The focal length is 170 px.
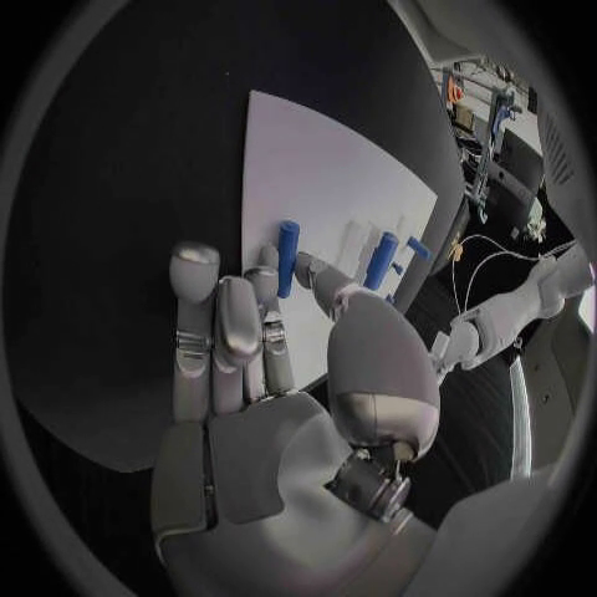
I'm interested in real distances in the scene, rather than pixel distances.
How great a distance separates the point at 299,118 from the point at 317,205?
57mm

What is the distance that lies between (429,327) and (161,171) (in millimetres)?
2015

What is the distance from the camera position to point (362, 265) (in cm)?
20.7

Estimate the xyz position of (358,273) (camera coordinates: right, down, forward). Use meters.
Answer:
(0.088, -0.026, 0.213)

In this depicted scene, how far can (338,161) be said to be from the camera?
0.12 meters

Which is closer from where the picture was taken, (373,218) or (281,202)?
(281,202)

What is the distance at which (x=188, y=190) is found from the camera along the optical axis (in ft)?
0.25

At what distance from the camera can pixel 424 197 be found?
220mm

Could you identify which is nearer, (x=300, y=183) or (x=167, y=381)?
(x=300, y=183)

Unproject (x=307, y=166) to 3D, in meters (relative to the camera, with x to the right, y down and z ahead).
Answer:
(0.010, -0.076, 0.107)

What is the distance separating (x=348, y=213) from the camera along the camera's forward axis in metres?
0.15

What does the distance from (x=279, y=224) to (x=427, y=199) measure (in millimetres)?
297

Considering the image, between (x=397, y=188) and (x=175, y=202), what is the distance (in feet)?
0.75

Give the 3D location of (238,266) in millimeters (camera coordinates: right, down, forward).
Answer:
(-42, -19, 123)

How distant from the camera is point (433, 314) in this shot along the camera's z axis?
61.28 inches

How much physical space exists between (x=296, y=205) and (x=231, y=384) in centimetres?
10.7

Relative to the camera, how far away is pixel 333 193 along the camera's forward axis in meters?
0.13

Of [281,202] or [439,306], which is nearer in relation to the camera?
[281,202]

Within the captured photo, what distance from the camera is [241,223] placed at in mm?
105

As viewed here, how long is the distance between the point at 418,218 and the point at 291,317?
0.27m

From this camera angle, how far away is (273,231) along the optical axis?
12.1cm

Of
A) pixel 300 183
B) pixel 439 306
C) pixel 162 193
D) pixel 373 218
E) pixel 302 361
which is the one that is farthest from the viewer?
pixel 439 306

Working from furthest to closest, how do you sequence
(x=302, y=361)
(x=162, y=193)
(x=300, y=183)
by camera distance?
(x=302, y=361)
(x=300, y=183)
(x=162, y=193)
